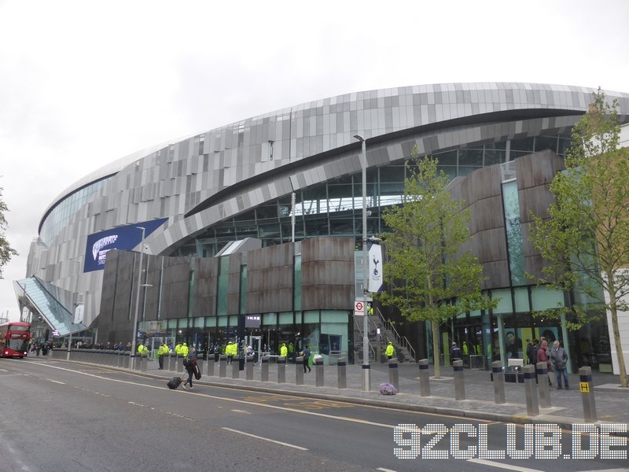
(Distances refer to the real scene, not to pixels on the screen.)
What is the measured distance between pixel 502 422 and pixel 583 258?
438 inches

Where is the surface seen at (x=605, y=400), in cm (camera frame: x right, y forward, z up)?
(868, 1371, -489)

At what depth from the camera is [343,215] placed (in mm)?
50531

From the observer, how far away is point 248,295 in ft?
129

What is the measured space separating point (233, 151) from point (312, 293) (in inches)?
1284

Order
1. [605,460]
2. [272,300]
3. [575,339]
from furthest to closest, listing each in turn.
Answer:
[272,300], [575,339], [605,460]

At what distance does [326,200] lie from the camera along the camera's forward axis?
5094 cm

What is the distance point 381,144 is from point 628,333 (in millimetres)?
35779

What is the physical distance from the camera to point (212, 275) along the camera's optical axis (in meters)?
43.5

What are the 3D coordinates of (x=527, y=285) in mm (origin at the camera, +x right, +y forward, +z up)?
(10794, 23344, -2534)

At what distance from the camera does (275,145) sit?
57.3 meters

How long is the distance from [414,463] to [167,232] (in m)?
57.2

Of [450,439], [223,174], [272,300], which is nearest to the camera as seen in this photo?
[450,439]

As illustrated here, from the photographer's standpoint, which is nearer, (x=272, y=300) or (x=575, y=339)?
(x=575, y=339)

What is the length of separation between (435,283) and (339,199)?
2701 cm

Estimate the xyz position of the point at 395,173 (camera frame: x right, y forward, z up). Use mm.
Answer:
(8741, 49406, 6714)

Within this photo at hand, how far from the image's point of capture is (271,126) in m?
58.1

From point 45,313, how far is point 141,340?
23453 mm

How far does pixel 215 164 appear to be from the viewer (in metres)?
62.4

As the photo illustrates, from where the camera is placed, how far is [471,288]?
24250 millimetres

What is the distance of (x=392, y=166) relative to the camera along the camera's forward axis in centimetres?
4906

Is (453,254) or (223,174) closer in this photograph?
(453,254)

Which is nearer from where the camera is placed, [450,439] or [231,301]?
[450,439]
